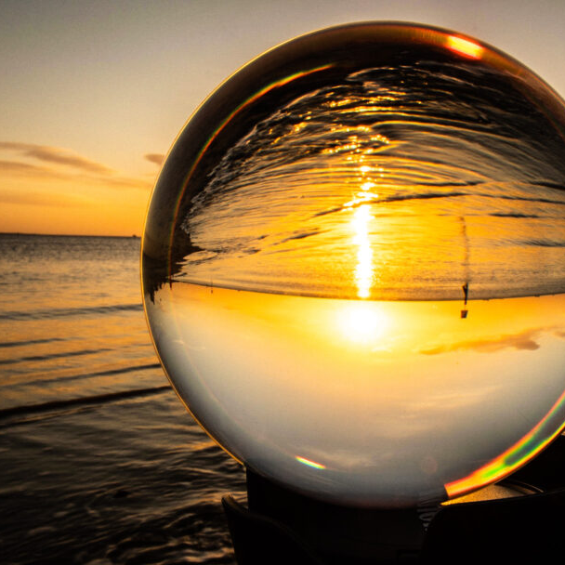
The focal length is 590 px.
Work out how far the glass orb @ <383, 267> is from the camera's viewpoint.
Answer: Close to 97 mm.
